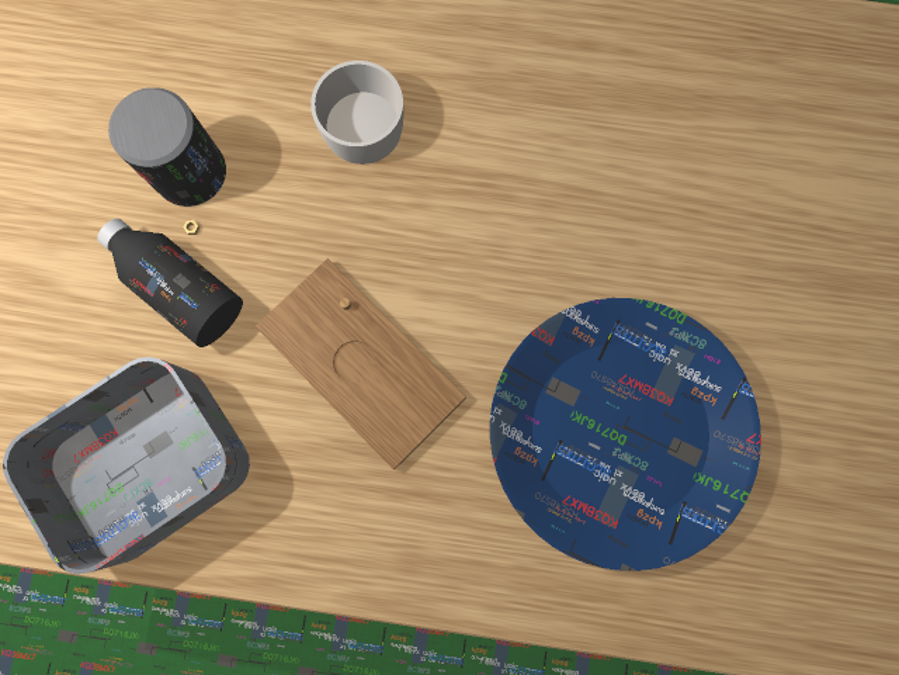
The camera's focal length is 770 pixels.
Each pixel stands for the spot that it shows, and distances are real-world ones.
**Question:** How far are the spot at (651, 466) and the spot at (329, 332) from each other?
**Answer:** Around 32.9 cm

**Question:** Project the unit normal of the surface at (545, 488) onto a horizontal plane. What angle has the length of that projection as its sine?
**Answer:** Around 22°

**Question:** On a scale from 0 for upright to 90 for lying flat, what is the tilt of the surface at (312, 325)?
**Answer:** Around 90°

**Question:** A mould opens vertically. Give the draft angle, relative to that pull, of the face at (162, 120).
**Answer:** Around 90°

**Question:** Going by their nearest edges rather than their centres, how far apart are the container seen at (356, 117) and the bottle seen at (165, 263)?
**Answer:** Around 16.9 cm

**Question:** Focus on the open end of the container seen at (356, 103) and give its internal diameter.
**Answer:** Around 8.1 cm

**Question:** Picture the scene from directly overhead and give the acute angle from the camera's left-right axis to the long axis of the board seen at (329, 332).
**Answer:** Around 45°

